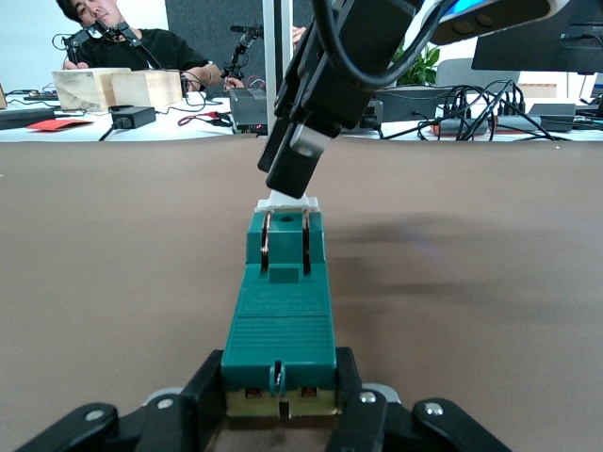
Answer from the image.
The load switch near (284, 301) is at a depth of 16 cm.
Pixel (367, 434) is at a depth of 9 cm.
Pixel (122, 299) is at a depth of 21 cm.
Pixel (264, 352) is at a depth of 13 cm.
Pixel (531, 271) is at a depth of 24 cm.
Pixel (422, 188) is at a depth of 39 cm.
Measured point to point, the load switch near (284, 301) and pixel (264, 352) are 3 cm apart.
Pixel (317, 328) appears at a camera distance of 15 cm.
